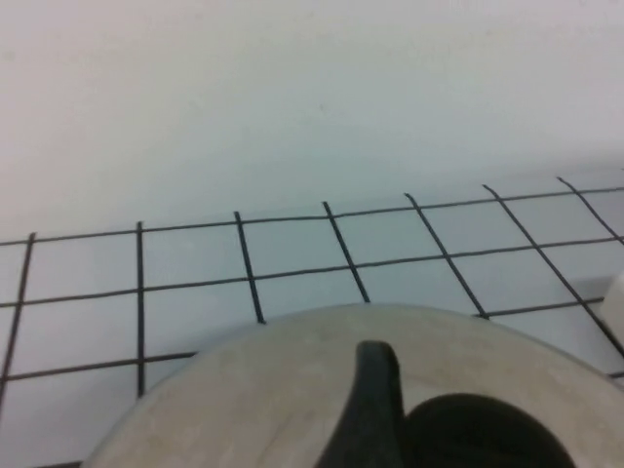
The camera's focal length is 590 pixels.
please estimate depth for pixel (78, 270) About 318 millimeters.
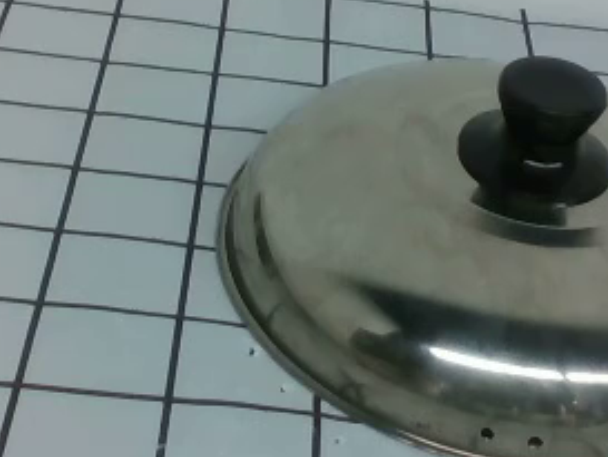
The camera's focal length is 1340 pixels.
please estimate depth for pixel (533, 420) About 438 millimeters.
